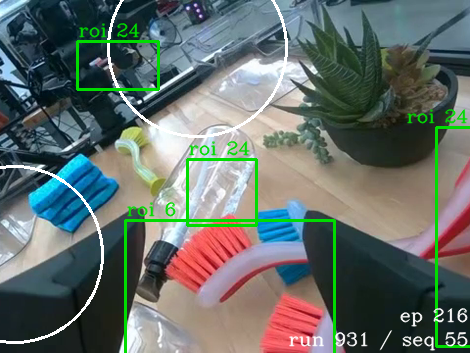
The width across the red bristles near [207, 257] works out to 3.3 cm.
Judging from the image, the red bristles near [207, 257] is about 6.7 cm long.
